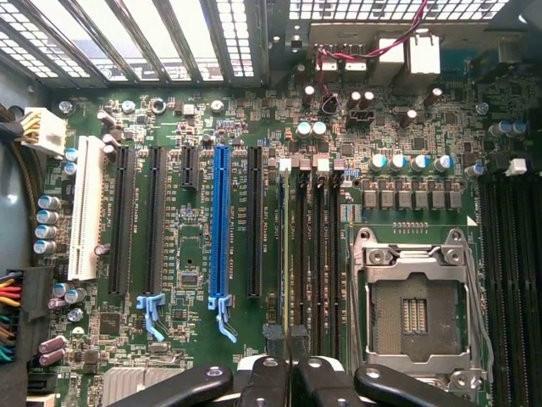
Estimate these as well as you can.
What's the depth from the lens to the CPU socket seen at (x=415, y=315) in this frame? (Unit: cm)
approx. 19.6 centimeters
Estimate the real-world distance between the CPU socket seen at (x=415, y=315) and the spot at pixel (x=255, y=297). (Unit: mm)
approx. 95 millimeters
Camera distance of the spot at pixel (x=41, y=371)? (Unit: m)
approx. 0.197 meters
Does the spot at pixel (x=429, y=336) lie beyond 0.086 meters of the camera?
yes
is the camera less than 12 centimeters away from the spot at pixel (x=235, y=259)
no
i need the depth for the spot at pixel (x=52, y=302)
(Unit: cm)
approx. 19.3 centimeters
